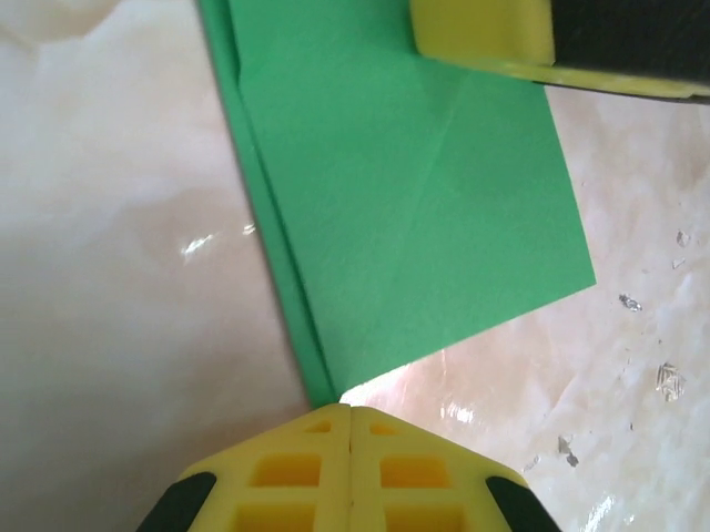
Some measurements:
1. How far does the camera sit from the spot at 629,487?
152 millimetres
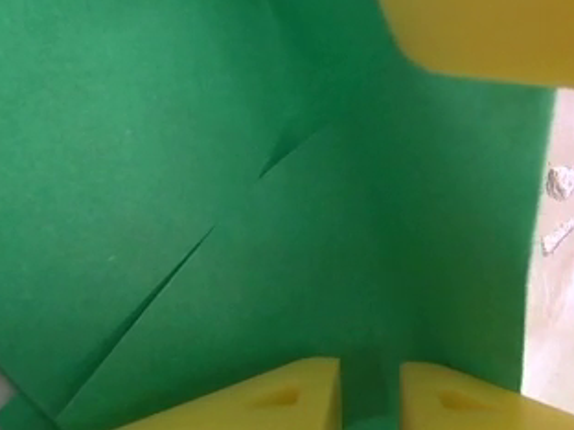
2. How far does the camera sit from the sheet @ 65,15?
81 millimetres
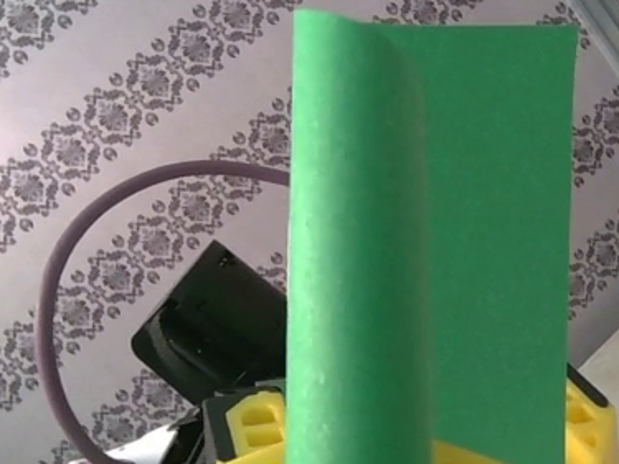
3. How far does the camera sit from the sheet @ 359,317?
63 millimetres
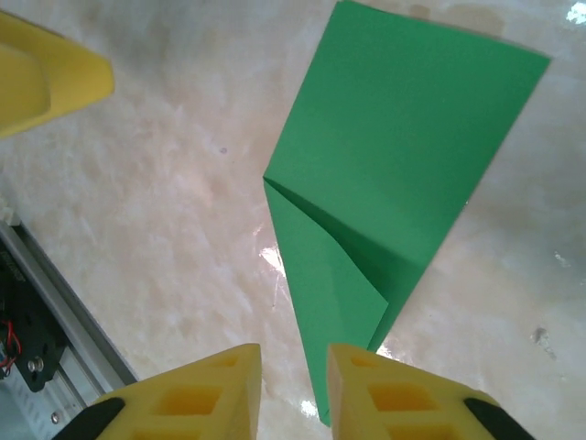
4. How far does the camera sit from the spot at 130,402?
62 millimetres
